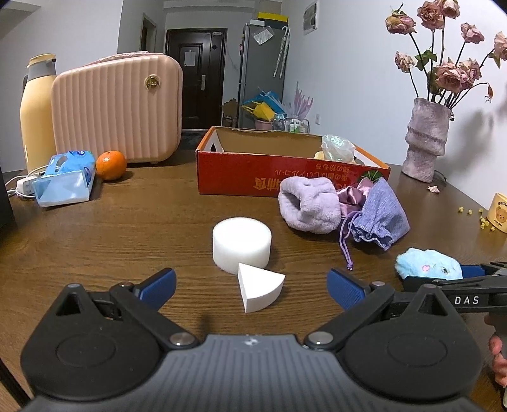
From the image, the width of the white foam wedge is estimated at 1.3 in.
When the white foam wedge and the white foam cylinder are compared by camera distance, the farther is the white foam cylinder.
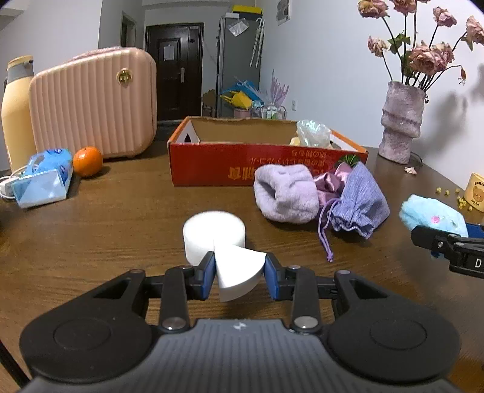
When the pink suitcase and the fluffy lilac pouch are compared by camera distance, the farther is the pink suitcase.
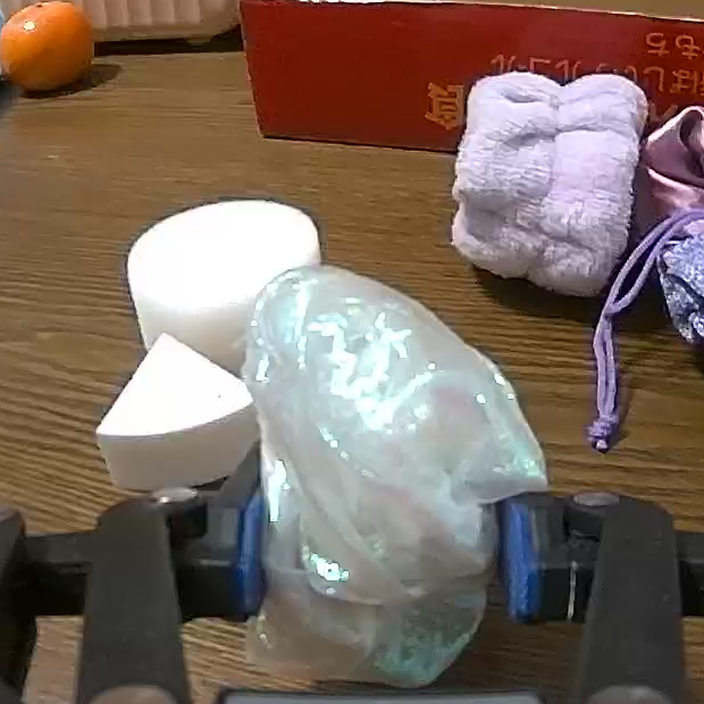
When the fluffy lilac towel and the crinkly iridescent plastic bag are compared by camera distance, the farther is the fluffy lilac towel.
